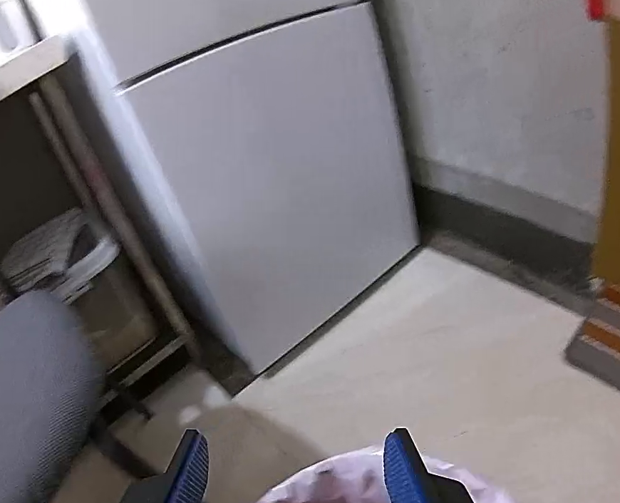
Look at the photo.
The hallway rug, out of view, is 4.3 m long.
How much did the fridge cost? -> Can't tell from the photo.
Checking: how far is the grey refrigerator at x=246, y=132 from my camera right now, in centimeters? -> 67.5 centimeters.
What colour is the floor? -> Pale beige or cream.
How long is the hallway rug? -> The hallway rug is 4.3 m long.
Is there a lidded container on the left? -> Yes, a container with a pale lid is on the left.
